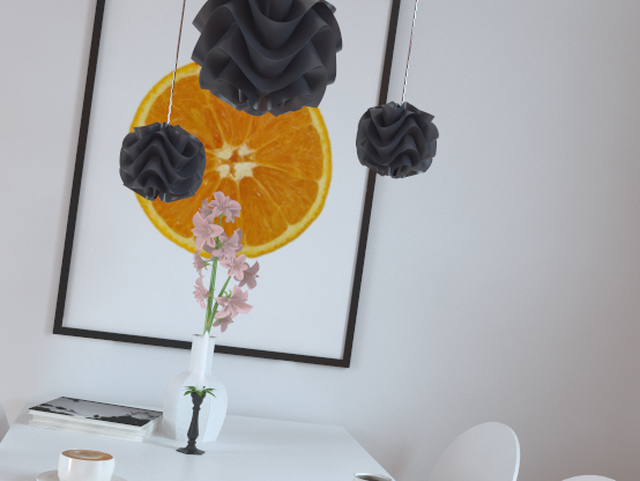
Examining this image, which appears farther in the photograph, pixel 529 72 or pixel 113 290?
pixel 529 72

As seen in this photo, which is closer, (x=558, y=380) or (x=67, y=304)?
(x=67, y=304)

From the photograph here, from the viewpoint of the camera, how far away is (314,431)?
2674 millimetres

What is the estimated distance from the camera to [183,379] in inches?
92.5

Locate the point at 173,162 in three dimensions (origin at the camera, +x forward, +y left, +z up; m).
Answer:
(2.03, 0.29, 0.15)

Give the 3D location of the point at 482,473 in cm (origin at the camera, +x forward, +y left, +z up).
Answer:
(257, -41, -59)

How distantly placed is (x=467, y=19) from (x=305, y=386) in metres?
1.12

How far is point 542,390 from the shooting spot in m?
2.94

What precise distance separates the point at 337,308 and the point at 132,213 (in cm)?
61

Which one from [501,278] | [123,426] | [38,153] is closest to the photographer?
[123,426]

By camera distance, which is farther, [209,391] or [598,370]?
[598,370]

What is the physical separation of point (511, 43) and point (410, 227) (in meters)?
0.60

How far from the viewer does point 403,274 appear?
287 centimetres

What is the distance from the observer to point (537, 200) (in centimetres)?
293

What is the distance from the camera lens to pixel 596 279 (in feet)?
9.74

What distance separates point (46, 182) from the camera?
270 centimetres

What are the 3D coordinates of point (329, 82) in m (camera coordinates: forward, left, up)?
(2.13, -0.02, 0.32)

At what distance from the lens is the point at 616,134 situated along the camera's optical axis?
2.97 meters

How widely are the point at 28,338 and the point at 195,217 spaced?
2.10 ft

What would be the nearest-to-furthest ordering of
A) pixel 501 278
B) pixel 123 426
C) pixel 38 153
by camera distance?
pixel 123 426 → pixel 38 153 → pixel 501 278

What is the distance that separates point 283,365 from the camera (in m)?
2.81

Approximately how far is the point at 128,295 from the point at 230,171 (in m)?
0.43

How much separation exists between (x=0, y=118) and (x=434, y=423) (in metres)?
1.44
